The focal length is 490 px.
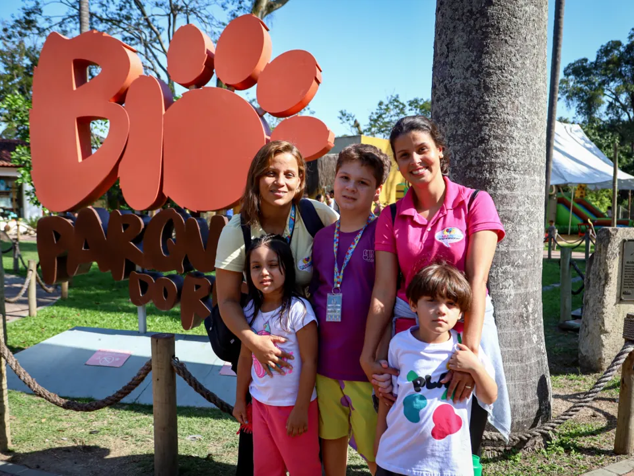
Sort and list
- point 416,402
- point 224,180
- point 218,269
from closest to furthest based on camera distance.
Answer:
point 416,402 < point 218,269 < point 224,180

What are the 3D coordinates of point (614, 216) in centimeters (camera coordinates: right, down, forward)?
(750, -54, 1269)

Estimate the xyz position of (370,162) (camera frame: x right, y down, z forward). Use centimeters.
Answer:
(23, -32, 212)

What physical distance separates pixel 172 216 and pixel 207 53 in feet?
5.56

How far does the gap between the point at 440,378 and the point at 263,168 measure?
1179mm

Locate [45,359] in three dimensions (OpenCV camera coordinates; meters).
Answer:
(-3.03, 1.36, 5.43)

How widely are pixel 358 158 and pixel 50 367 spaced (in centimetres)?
472

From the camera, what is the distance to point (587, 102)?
109 feet

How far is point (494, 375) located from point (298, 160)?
1.28 m

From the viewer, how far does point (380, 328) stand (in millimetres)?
1971

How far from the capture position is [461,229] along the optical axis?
77.2 inches

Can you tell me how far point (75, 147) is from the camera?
5.61m

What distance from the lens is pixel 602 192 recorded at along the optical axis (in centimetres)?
2694

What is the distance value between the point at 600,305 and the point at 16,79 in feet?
81.6

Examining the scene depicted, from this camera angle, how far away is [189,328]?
16.4 feet

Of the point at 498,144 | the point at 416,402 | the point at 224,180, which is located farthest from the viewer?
the point at 224,180

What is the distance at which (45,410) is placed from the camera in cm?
430

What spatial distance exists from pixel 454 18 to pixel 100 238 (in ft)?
14.0

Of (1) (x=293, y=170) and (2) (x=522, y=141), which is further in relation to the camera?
(2) (x=522, y=141)

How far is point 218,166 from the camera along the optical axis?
4930mm

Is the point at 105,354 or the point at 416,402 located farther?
the point at 105,354

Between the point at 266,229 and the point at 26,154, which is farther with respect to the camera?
the point at 26,154

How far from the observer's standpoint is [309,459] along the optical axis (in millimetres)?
2154
